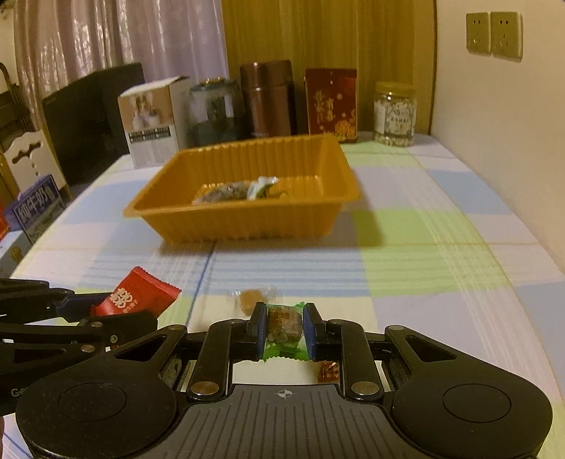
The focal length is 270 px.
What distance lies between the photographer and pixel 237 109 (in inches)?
21.62

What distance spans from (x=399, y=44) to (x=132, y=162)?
729 millimetres

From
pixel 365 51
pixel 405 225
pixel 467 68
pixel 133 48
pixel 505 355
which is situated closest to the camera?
pixel 505 355

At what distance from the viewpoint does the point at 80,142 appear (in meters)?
0.721

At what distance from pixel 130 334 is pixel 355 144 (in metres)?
0.558

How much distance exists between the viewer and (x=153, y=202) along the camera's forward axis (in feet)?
1.125

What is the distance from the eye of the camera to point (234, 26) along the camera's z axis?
1.628 ft

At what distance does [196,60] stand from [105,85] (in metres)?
0.784

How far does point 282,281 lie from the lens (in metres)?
0.272

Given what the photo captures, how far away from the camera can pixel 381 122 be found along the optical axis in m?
0.545

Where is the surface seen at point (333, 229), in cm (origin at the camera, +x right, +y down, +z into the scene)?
(6.3, -0.1, 33.4)

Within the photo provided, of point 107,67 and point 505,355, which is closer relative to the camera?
point 505,355

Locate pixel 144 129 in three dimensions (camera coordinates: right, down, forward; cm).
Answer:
(-29.9, -22.3, 51.6)

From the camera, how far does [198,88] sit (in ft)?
1.648

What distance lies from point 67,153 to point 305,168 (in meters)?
0.892

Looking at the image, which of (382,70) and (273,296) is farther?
(382,70)

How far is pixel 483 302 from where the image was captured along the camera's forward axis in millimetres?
215
